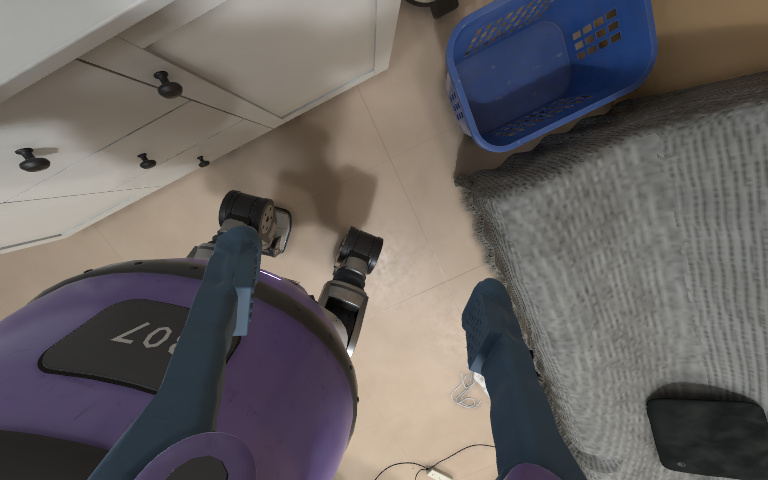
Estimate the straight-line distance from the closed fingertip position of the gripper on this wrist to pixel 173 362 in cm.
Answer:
8.4

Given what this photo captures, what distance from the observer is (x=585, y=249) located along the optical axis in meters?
0.780

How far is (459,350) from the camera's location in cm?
136.7

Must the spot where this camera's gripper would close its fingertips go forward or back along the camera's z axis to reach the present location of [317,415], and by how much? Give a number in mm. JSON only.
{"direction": "forward", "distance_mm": 140}

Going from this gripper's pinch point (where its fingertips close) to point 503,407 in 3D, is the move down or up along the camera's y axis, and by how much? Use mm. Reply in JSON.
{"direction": "down", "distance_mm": 32}

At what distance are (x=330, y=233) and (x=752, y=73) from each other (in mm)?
1310

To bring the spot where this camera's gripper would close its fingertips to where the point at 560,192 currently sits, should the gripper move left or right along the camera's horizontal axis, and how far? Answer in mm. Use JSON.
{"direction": "right", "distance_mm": 475}

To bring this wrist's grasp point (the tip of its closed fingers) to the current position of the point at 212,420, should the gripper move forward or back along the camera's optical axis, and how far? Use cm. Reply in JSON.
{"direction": "back", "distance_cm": 7.8}

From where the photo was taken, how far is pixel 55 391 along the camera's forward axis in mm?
179

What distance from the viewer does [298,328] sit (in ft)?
1.039

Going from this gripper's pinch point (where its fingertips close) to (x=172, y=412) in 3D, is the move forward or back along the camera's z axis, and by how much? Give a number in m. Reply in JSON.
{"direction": "back", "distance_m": 0.082}

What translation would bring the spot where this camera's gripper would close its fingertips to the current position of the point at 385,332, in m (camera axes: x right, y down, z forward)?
(0.014, 0.426, 1.185)

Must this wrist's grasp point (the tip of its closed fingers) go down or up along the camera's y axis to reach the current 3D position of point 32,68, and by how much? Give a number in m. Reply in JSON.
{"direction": "up", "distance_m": 0.203}

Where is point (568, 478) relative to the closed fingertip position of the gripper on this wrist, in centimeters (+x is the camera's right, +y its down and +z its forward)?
(4.8, 3.5, -7.3)

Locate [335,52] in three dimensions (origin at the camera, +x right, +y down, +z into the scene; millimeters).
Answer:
(-116, -449, 658)

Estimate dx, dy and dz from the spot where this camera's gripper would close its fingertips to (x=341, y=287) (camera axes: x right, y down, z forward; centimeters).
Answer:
(-10.5, 10.6, 58.6)

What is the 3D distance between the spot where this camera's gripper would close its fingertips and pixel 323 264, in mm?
1112

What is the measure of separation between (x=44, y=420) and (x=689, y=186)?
1.125 metres

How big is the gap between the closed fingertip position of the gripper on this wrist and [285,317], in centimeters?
22.2

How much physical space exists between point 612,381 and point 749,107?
813mm
